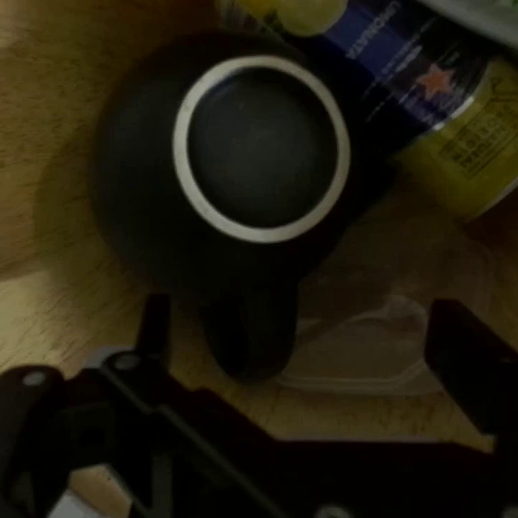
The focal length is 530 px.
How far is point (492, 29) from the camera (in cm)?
18.3
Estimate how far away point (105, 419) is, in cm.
11.3
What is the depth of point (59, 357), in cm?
22.2
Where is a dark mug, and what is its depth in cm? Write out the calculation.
Pixel: (148, 209)
Edge pixels: (128, 71), (313, 268)
Size in pixels = √((313 - 128)² + (268 - 71)²) = 270 px
Physical size ≈ 9.4 cm
Depth = focal length · physical size / size in pixels = 530 · 9.4 / 270 = 18.5 cm
